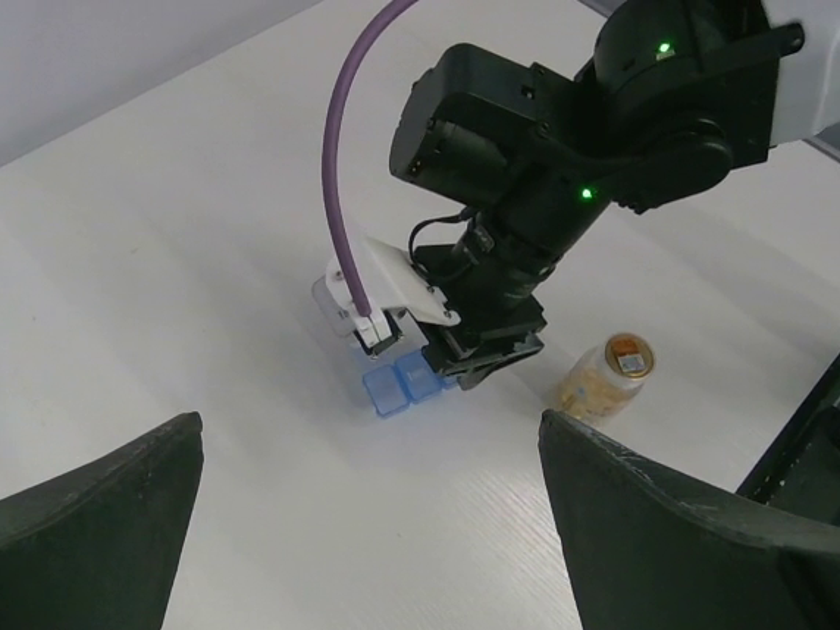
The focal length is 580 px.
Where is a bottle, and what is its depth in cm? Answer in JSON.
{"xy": [610, 375], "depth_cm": 41.5}
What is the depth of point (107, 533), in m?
0.097
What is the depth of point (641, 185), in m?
0.276
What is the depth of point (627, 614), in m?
0.098
